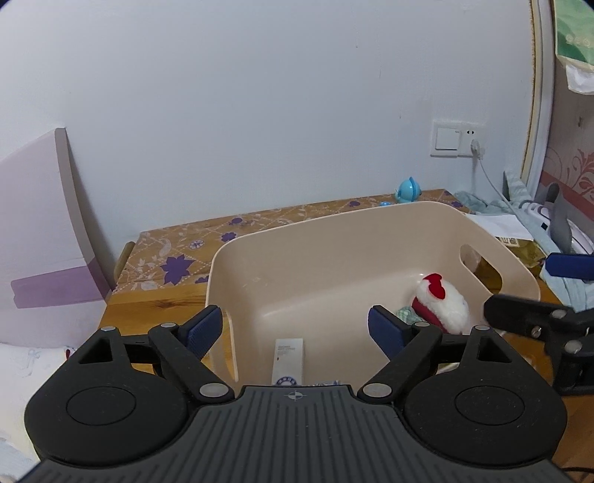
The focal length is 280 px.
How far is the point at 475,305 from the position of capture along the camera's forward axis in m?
0.285

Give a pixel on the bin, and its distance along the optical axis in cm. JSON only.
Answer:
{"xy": [371, 238], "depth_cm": 33.9}

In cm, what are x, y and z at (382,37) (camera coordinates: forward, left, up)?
(41.1, -16.9, 39.9)

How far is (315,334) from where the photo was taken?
32.0 centimetres

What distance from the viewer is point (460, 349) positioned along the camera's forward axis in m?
0.082

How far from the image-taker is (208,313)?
0.410 feet

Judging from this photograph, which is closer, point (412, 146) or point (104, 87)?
point (104, 87)

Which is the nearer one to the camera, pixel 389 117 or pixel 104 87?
pixel 104 87

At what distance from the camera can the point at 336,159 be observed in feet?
1.800

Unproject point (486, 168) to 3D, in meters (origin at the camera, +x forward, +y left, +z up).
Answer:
(0.614, -0.529, 0.204)

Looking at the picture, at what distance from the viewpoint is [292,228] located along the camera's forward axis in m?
0.306

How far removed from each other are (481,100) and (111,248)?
0.977 meters

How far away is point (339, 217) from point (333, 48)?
347 millimetres

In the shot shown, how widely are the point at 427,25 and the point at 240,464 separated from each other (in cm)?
67.3

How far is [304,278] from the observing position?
34.5cm

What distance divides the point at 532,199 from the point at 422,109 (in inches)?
17.62

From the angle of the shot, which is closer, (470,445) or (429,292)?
(470,445)

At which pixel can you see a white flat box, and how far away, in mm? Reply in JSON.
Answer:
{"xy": [288, 358], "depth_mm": 285}

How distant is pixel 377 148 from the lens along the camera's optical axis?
21.55 inches
